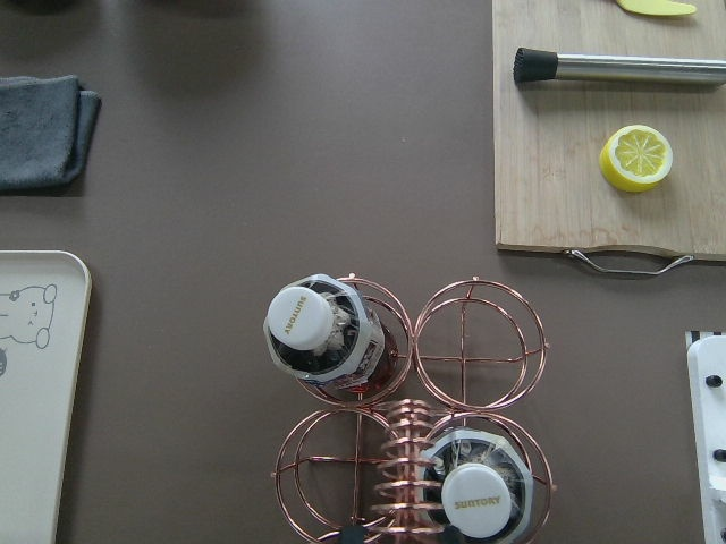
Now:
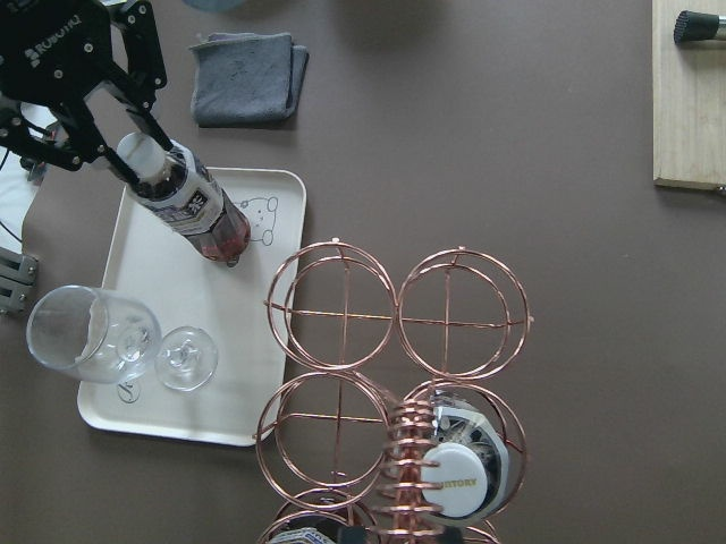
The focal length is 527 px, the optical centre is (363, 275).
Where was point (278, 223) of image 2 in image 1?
[56, 319]
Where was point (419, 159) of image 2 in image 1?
[232, 228]
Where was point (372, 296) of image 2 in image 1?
[175, 403]
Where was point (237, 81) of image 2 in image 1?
[8, 137]
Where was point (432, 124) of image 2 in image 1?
[248, 184]
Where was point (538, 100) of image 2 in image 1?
[368, 152]
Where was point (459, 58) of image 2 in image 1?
[279, 104]
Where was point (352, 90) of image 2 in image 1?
[152, 144]
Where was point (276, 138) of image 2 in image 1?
[57, 208]
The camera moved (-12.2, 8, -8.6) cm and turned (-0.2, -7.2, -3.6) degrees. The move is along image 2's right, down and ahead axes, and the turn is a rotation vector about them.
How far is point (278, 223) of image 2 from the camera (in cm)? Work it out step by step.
In image 1: (56, 319)
Lens distortion: small
With the camera's turn undone = (56, 319) rotated by (0.2, 7.2, 3.6) degrees = (137, 298)
Disparity in x = 137 − 278 = -141 px
Pixels from centre = 137 − 363 = -226 px
Depth = (focal length × move right − pixels from centre × move ahead) ÷ disparity = (527 × (-12.2) − (-226) × (-8.6)) ÷ (-141) = (-6429.4 − 1943.6) ÷ (-141) = -8373 ÷ (-141) = 59.4 cm
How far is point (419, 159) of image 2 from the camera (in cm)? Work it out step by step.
In image 1: (232, 228)
Lens distortion: small
With the camera's turn undone = (232, 228) rotated by (0.2, 7.2, 3.6) degrees = (304, 221)
Disparity in x = 304 − 419 = -115 px
Pixels from centre = 304 − 363 = -59 px
Depth = (focal length × move right − pixels from centre × move ahead) ÷ disparity = (527 × (-12.2) − (-59) × (-8.6)) ÷ (-115) = (-6429.4 − 507.4) ÷ (-115) = -6936.8 ÷ (-115) = 60.3 cm
